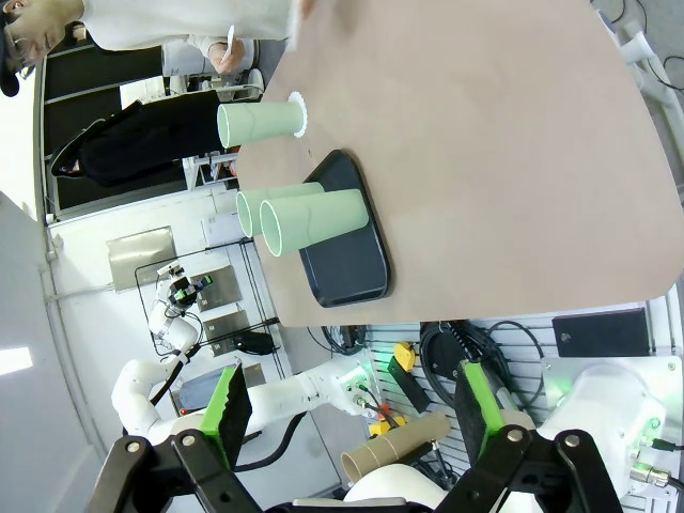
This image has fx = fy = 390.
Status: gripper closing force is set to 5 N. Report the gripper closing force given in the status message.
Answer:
The gripper closing force is set to 5 N.
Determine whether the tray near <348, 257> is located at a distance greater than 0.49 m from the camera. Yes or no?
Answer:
yes
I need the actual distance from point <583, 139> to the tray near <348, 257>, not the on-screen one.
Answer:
Measured in 3D, the distance from point <583, 139> to the tray near <348, 257> is 0.49 m.
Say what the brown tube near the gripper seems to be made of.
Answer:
It seems to be made of cardboard.
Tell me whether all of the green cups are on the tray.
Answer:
No, one of the green cups is off the tray.
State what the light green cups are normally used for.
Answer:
They are normally used for holding drinks.
